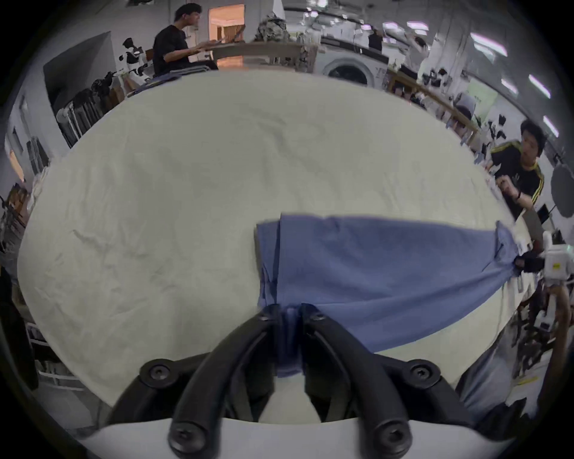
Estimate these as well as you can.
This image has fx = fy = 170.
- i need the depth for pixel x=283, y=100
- Approx. 34 cm
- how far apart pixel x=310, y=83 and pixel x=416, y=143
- Approx. 44 cm
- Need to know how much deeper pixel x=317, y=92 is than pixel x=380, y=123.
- Approx. 6 cm
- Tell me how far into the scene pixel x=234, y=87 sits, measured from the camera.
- Approx. 39 cm
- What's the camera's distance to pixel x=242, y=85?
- Approx. 40 cm
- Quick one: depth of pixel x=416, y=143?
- Approx. 34 cm
